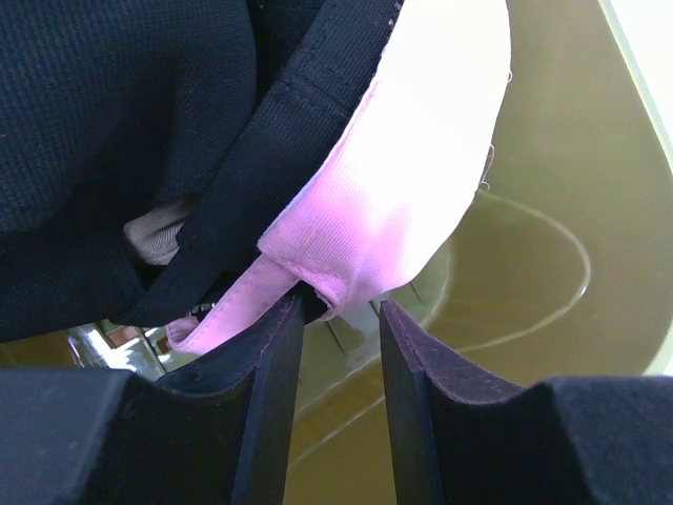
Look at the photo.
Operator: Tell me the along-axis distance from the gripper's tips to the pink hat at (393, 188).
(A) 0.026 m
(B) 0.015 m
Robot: (B) 0.015 m
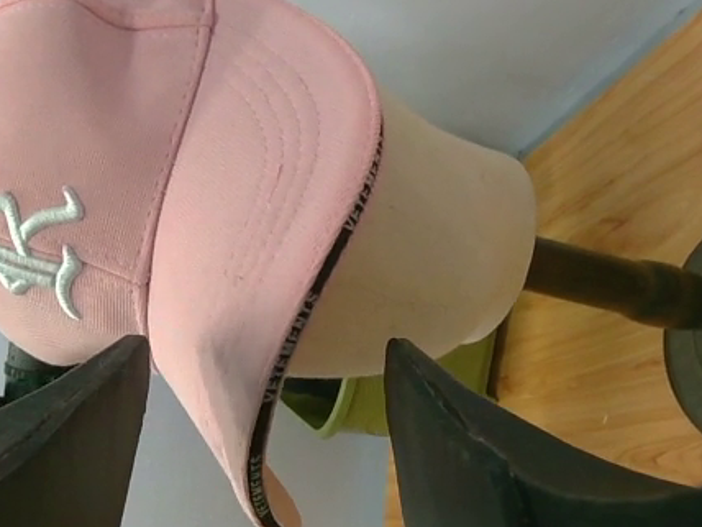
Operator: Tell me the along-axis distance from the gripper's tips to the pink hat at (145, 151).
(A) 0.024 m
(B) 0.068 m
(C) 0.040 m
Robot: (B) 0.068 m
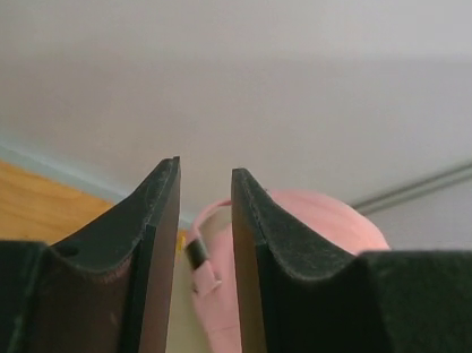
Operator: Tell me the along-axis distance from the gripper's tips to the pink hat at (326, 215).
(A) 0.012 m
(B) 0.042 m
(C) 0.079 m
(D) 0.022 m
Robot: (C) 0.079 m
